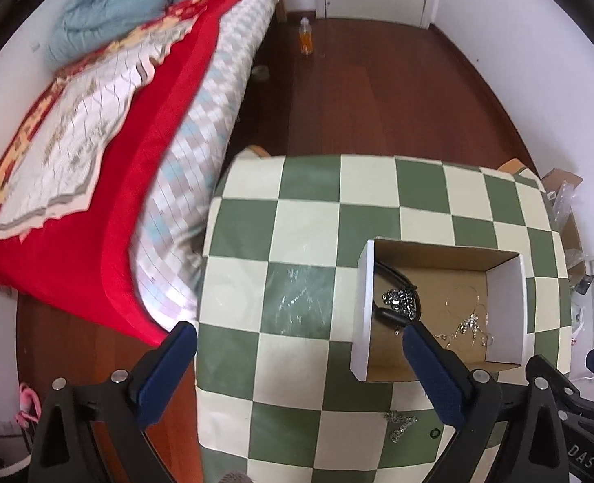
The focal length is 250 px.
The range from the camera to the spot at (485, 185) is 11.5 in.
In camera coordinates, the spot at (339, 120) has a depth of 36.4 in.
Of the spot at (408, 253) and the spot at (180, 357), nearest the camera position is the spot at (180, 357).
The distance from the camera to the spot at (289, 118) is 37.3 in.
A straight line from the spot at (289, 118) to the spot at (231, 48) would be 19.3 in long.
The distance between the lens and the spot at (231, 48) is 18.7 in.
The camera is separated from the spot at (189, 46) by 16.7 in.
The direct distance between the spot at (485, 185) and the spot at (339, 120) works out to 30.0 in.
